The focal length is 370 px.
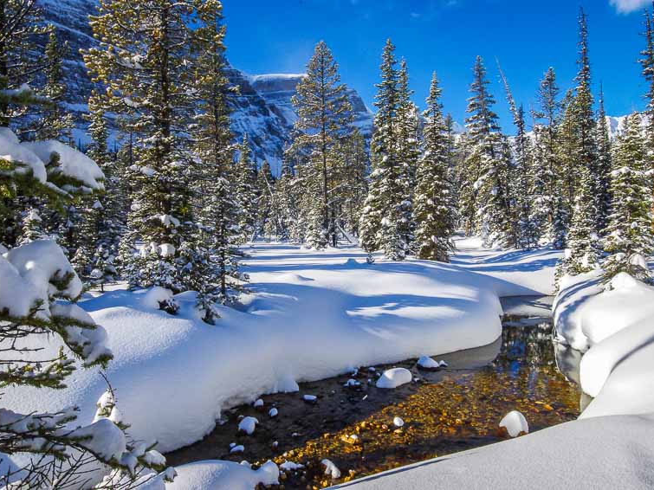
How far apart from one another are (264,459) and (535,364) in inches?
378

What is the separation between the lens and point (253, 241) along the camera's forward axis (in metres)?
61.7

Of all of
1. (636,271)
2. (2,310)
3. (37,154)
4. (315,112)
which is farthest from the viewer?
(315,112)

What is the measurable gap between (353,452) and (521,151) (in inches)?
1777

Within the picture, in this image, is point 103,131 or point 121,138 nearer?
point 121,138

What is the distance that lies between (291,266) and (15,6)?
1524 cm

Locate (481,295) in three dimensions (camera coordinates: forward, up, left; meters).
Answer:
(17.63, -2.36, -7.17)

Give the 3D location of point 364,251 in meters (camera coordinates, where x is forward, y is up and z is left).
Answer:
(32.22, -0.56, -3.17)

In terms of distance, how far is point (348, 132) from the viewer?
30.9 metres

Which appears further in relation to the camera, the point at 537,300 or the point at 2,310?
the point at 537,300

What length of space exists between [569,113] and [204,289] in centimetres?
4324

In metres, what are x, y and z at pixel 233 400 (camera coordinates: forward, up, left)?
(9.50, -3.99, 2.41)

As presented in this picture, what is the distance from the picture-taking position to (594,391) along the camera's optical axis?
9.73m

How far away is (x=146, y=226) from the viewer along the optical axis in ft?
38.5

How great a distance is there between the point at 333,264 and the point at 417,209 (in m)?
10.1

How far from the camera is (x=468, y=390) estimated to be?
10.5m

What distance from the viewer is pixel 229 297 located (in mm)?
13568

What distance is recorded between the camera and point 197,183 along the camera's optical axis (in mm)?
13080

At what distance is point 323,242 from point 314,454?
26462mm

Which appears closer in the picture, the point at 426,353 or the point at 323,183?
the point at 426,353

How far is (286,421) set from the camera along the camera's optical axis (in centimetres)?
893

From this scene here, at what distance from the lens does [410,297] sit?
16.0 m

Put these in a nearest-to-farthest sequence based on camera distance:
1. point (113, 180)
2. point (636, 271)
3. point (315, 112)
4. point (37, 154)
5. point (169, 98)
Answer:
point (37, 154), point (169, 98), point (636, 271), point (113, 180), point (315, 112)
